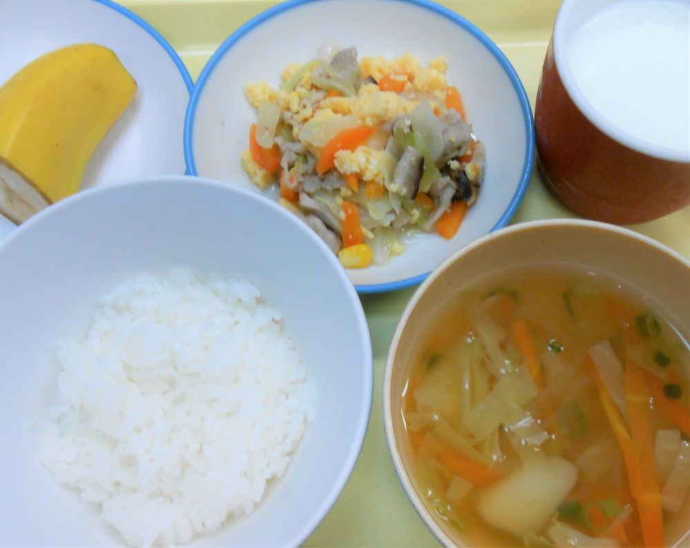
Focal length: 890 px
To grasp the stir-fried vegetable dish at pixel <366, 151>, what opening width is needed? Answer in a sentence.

It's about 0.090 m across.

